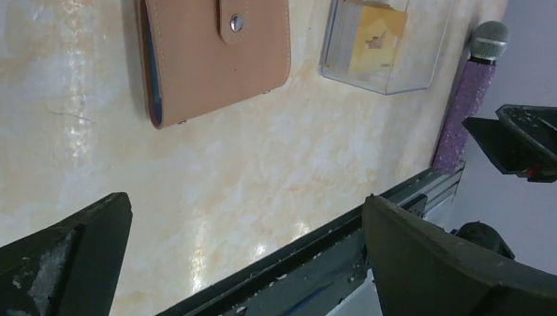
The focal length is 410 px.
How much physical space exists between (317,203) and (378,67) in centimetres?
15.1

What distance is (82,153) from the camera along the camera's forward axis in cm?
20.6

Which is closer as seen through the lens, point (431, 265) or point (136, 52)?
point (431, 265)

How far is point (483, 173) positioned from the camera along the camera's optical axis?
2.820 ft

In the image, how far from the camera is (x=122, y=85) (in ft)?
0.691

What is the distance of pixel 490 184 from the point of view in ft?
2.814

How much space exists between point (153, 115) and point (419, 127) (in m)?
0.461

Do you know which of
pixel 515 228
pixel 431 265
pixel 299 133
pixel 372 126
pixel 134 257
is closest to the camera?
pixel 431 265

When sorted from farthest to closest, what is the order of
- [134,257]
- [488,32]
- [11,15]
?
[488,32] > [134,257] > [11,15]

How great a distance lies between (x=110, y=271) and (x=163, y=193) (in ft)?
0.447

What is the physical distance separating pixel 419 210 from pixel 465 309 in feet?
2.171

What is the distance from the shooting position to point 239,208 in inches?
13.02

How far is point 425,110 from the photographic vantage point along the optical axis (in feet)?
1.925

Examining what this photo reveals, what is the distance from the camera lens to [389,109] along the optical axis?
0.491 metres

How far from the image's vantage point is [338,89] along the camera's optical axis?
0.386 meters

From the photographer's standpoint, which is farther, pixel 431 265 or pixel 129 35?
pixel 129 35

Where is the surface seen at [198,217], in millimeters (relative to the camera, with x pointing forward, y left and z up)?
(296, 59, -43)

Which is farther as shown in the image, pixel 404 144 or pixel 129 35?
pixel 404 144

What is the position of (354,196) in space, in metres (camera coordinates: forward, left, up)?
(0.503, -0.091, -0.046)

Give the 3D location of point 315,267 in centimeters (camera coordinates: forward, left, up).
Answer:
(48.4, -4.3, -12.9)

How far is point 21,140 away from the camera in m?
0.179

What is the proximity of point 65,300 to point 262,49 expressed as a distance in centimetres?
19.8

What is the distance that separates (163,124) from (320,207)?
256 mm
